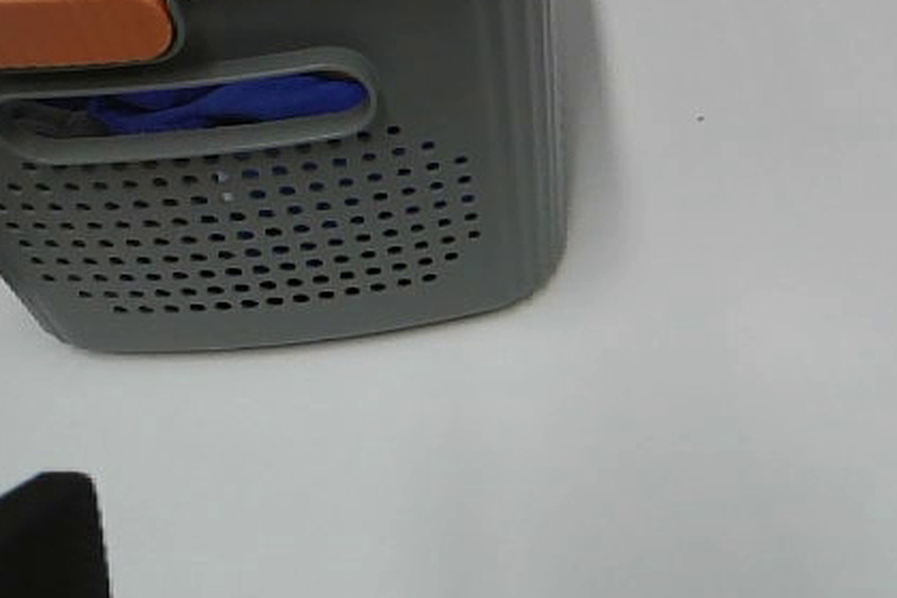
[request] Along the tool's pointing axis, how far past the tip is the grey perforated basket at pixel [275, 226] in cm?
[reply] 26.1
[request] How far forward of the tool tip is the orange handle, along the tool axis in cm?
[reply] 20.1
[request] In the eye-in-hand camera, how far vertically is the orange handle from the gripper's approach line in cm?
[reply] 3.2 up
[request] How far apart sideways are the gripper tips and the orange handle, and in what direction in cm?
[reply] 14.2 to the left
